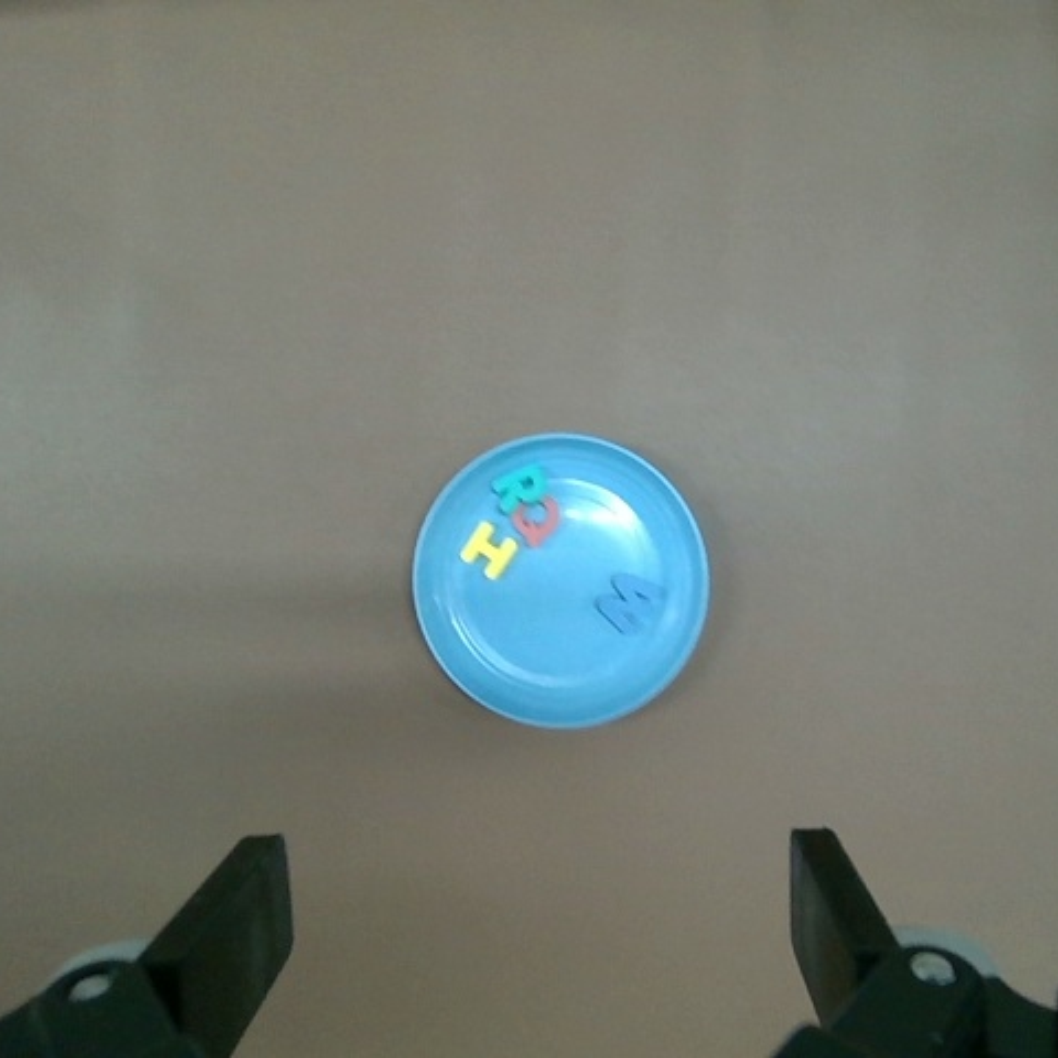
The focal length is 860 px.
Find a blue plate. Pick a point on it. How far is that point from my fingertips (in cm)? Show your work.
Where the fingertips would meet: at (541, 843), depth ≈ 16.4 cm
Blue plate: at (560, 571), depth ≈ 58.5 cm
Ahead = object depth − fingertip depth = 58.5 − 16.4 = 42.1 cm
Right of the fingertips ≈ -1.5 cm
Down from the fingertips ≈ -3.3 cm
Straight-line distance = √(ahead² + right² + down²) = √(42.1² + (-1.5)² + (-3.3)²) = 42.3 cm
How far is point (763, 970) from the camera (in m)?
0.600
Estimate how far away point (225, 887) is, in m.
0.128
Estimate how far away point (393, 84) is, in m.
0.582
